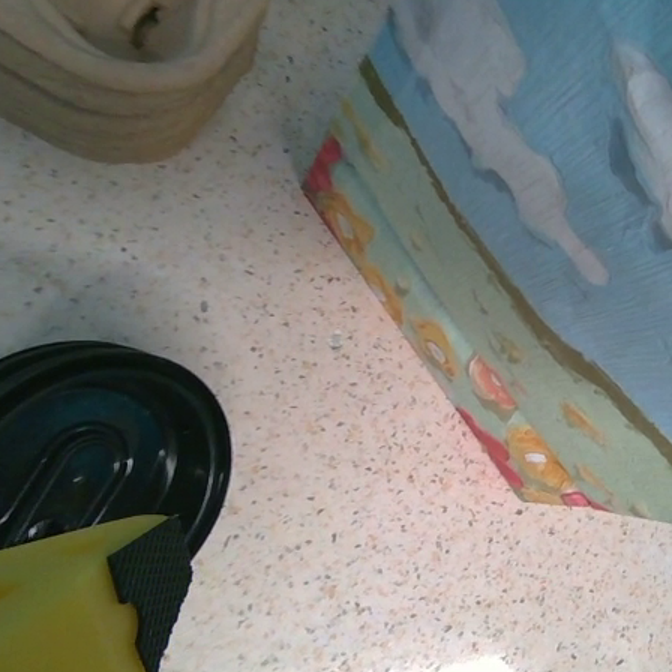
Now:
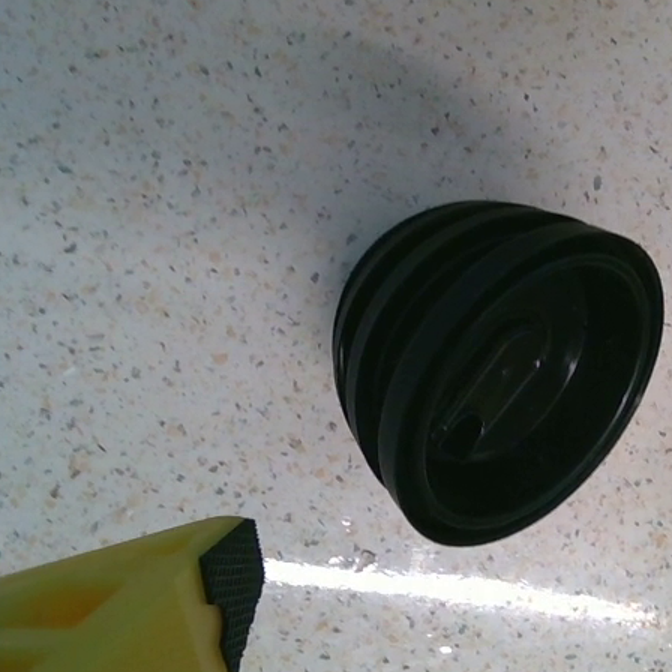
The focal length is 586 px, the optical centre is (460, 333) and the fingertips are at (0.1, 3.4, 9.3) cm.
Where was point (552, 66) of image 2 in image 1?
[144, 223]
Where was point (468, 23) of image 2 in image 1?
[56, 199]
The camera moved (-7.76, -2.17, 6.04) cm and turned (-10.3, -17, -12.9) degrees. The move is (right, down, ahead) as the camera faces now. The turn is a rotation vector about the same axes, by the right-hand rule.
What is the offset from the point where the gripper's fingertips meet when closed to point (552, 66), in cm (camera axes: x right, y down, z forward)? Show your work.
Match in image 1: (144, 223)
Lens distortion: small
Corrected for the turn = (144, 223) rotated by (10.3, 17, 12.9) degrees = (372, 79)
Parallax in x = 372 - 552 = -180 px
Pixels from centre = 372 - 460 = -88 px
Depth = (focal length × move right - pixels from centre × move ahead) / parallax = (586 × (-7.76) - (-88) × 6.04) / (-180) = (-4547.36 - (-531.52)) / (-180) = -4015.84 / (-180) = 22.3 cm
Right of the camera = (x - centre x) × depth / focal length = (552 - 460) × 22.3 / 586 = 3.5 cm
Down from the camera = (y - centre y) × depth / focal length = (66 - 333) × 22.3 / 586 = -10.2 cm
Offset = (right, down, depth) - fingertips = (3.5, -10.2, 22.3) - (0.1, 3.4, 9.3) = (3.4, -13.6, 13.0) cm
Between the fingers? no
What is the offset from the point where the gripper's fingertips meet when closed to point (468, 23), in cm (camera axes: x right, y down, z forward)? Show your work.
Match in image 1: (56, 199)
Lens distortion: small
Corrected for the turn = (56, 199) rotated by (10.3, 17, 12.9) degrees = (302, 45)
Parallax in x = 302 - 468 = -166 px
Pixels from centre = 302 - 460 = -158 px
Depth = (focal length × move right - pixels from centre × move ahead) / parallax = (586 × (-7.76) - (-158) × 6.04) / (-166) = (-4547.36 - (-954.32)) / (-166) = -3593.04 / (-166) = 21.6 cm
Right of the camera = (x - centre x) × depth / focal length = (468 - 460) × 21.6 / 586 = 0.3 cm
Down from the camera = (y - centre y) × depth / focal length = (23 - 333) × 21.6 / 586 = -11.4 cm
Offset = (right, down, depth) - fingertips = (0.3, -11.4, 21.6) - (0.1, 3.4, 9.3) = (0.2, -14.8, 12.3) cm
Between the fingers? no
